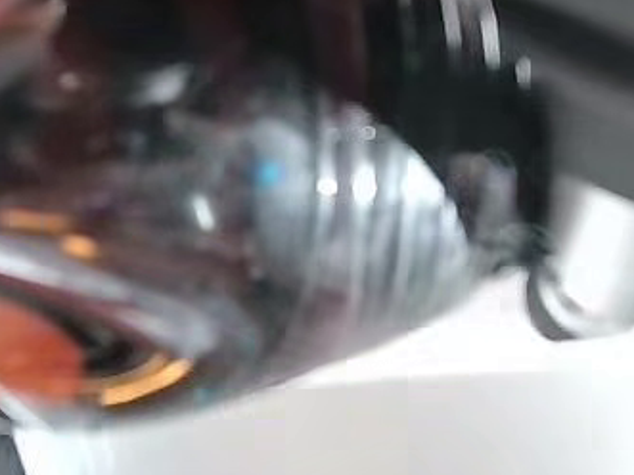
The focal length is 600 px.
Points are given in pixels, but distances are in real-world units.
**Give an estimate of the distance between point [472, 167] and point [571, 320]. No need to be exact.**
5 cm.

**For point [533, 288] and point [472, 167], whose distance to the camera is larger?**
Point [533, 288].

**Find out if point [537, 121] is farther than 6.2 cm from the camera
Reply YES or NO.**
YES.

**Which is further into the scene, point [571, 320] or point [401, 255]?**
Point [571, 320].

**what is distance between point [219, 322] and point [537, 121]
No need to be exact.**
6 cm.

**What is the depth value of point [16, 226]? No need to be exact.**
8 cm.

